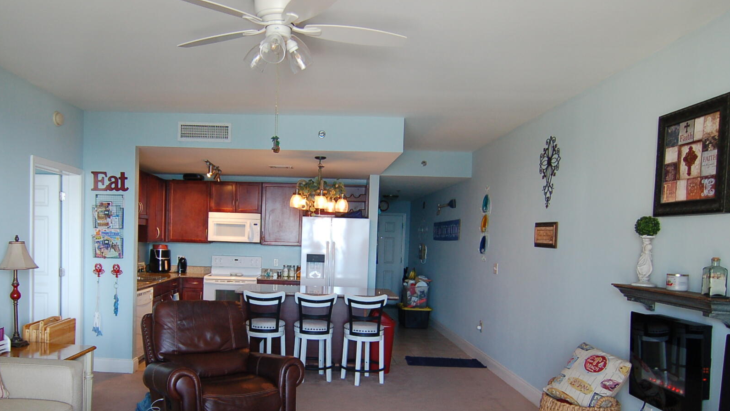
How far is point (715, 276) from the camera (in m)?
2.658
